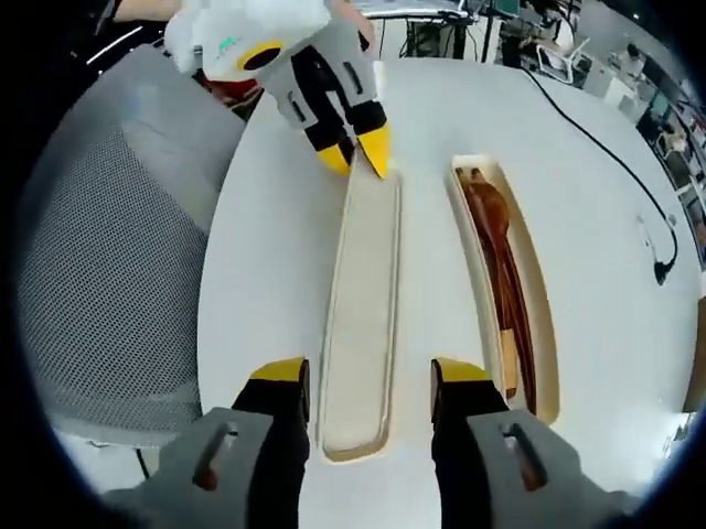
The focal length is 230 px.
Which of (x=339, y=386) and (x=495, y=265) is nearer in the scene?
(x=339, y=386)

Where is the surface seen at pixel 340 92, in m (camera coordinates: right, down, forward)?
(-0.017, -0.118, 0.134)

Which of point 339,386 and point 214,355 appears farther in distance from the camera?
point 214,355

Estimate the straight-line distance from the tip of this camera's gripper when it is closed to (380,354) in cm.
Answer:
0.4

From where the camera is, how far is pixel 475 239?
0.16 metres

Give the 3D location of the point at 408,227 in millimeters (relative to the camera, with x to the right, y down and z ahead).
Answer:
(36, -26, 189)

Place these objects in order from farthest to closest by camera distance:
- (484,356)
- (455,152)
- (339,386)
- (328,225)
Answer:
(455,152)
(328,225)
(484,356)
(339,386)

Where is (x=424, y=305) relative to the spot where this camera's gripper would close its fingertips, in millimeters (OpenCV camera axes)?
(32, -21, 36)

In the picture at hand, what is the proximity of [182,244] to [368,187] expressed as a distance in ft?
0.71

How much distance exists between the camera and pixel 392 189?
0.616ft

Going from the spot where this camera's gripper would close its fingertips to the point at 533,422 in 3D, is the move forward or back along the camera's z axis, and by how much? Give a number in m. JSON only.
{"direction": "back", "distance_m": 0.085}

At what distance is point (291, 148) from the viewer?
0.825ft

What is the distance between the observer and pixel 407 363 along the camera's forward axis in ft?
0.49

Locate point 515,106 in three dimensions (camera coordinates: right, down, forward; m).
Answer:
(0.245, -0.248, 0.259)

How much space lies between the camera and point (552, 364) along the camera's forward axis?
0.12 meters

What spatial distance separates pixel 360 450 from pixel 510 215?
0.666 feet

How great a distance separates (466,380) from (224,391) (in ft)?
0.61

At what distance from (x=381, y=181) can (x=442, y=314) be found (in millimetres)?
116

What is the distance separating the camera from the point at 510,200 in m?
0.17

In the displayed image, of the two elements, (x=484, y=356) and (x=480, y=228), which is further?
(x=480, y=228)

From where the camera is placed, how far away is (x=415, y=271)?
174 millimetres

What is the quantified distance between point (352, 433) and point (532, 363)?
13.5 cm

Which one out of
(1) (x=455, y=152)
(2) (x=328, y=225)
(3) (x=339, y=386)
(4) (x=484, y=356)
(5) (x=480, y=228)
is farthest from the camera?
(1) (x=455, y=152)

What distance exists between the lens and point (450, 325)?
156 mm

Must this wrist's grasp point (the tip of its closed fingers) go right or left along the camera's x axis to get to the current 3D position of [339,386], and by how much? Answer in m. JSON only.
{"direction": "left", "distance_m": 0.025}

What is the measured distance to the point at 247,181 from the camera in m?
0.24

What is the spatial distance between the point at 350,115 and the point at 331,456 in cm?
22.0
